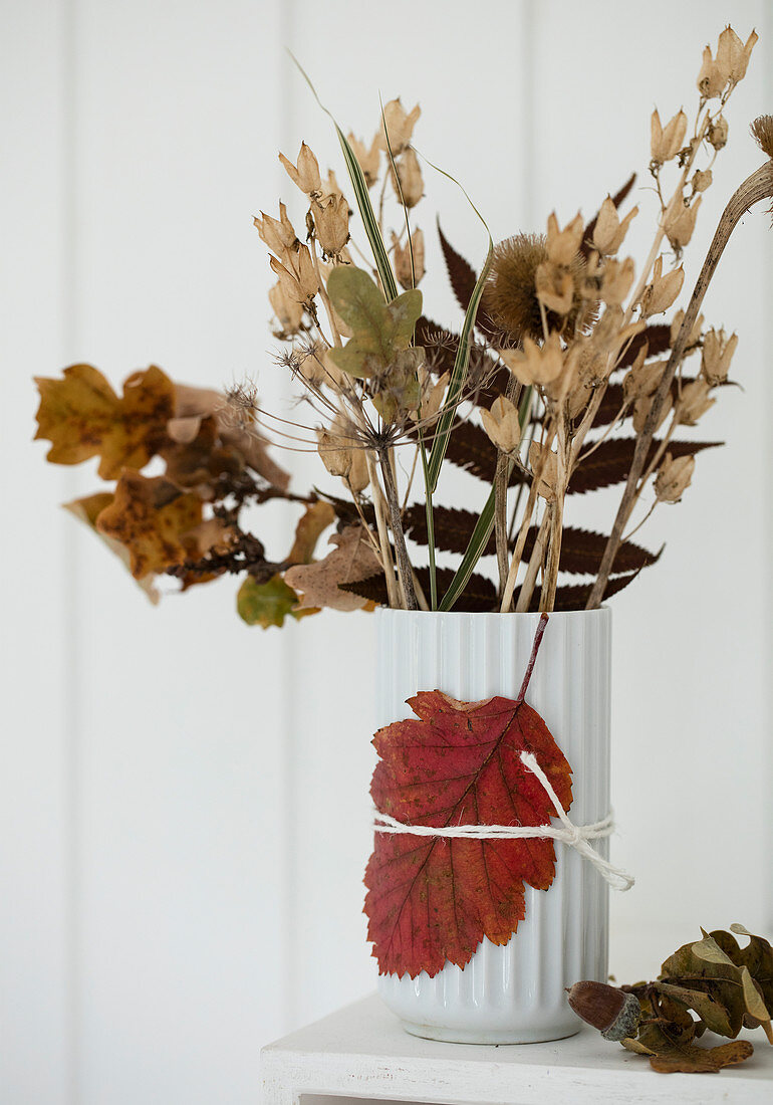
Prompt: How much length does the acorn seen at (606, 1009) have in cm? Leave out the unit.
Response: 2.8

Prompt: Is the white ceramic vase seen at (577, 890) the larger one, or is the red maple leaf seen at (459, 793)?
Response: white ceramic vase

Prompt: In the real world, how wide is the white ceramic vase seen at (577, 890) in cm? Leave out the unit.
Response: 8.8

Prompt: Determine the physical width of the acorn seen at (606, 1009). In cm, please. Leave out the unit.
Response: 1.6

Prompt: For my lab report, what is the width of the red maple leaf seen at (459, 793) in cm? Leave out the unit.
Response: 6.7

